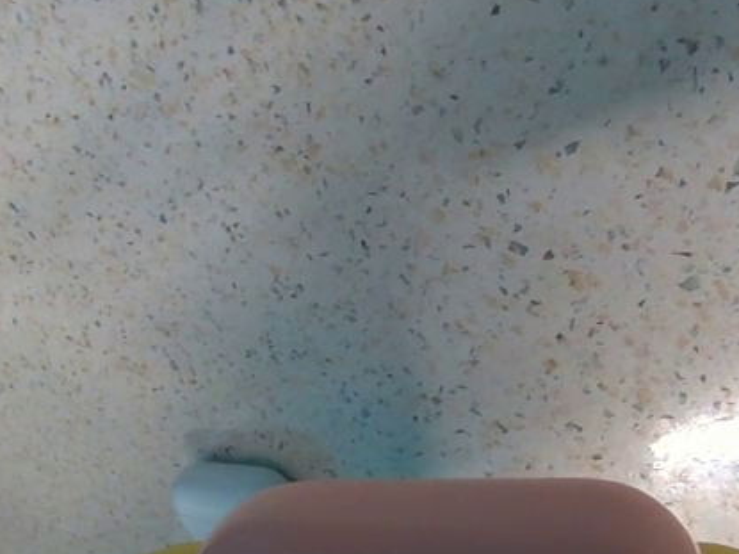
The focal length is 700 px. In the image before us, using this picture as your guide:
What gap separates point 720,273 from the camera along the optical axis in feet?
0.462

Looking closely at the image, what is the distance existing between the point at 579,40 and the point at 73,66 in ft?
0.513

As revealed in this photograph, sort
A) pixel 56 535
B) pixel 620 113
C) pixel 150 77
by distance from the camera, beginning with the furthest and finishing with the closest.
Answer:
1. pixel 56 535
2. pixel 150 77
3. pixel 620 113

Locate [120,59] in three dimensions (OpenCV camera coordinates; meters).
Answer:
(-0.070, -0.062, 0.211)

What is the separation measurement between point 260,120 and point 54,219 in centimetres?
11.5

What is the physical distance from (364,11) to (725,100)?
0.080 meters

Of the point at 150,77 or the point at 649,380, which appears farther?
the point at 150,77

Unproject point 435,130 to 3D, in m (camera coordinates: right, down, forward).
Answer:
(0.016, -0.034, 0.164)

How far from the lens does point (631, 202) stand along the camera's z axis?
145mm

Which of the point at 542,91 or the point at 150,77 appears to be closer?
the point at 542,91

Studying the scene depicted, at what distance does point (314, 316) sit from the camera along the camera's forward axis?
214 mm

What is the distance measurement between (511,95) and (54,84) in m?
0.153

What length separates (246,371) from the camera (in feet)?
0.802

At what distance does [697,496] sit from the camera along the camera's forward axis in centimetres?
16.7

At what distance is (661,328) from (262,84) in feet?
0.382

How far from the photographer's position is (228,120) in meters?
0.198

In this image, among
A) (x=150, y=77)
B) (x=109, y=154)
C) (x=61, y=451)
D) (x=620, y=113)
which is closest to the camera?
(x=620, y=113)

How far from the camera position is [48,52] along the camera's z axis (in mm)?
226

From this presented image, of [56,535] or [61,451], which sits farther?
[56,535]

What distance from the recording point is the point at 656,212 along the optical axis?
5.63 inches

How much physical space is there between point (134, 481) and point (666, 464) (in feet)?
0.818

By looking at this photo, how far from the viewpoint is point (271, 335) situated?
0.229m

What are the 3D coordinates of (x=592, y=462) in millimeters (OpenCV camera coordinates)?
(60, 50, 180)
